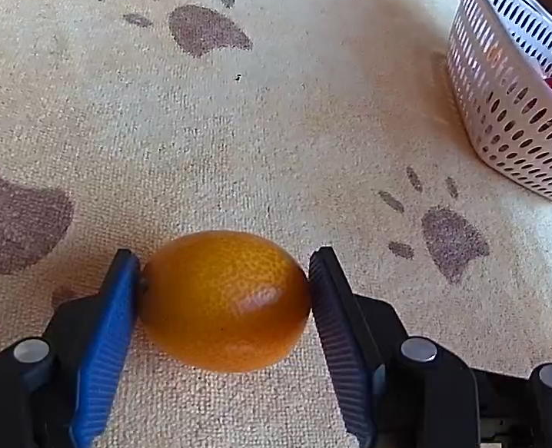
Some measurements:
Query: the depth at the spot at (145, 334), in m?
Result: Estimated at 0.130 m.
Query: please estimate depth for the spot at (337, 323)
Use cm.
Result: Depth: 10.0 cm.
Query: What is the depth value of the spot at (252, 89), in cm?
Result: About 20.8 cm from the camera.
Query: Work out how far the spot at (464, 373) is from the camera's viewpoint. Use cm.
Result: Roughly 7.7 cm from the viewpoint.
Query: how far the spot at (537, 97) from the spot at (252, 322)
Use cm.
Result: About 18.4 cm.
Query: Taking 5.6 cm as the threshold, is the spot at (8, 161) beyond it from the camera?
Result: yes
